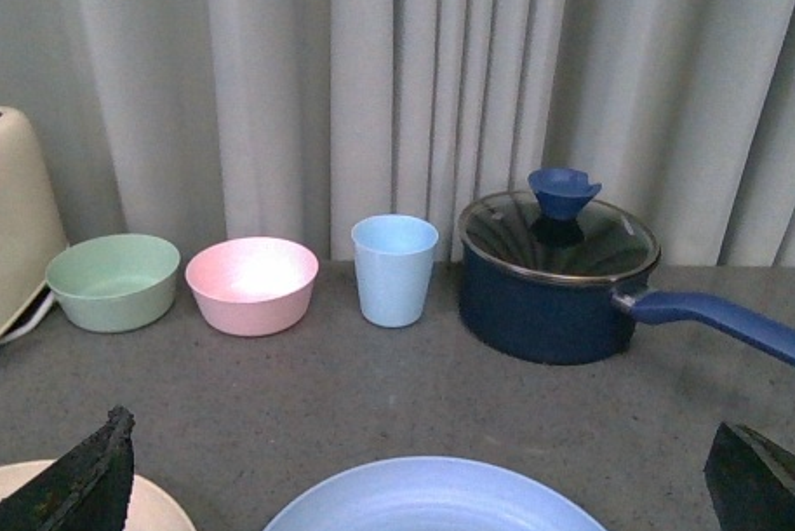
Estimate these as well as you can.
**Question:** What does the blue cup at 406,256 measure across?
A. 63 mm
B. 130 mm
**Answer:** A

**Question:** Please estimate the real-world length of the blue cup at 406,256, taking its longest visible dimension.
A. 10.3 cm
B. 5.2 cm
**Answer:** A

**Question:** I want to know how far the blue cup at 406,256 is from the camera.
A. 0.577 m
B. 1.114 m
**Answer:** A

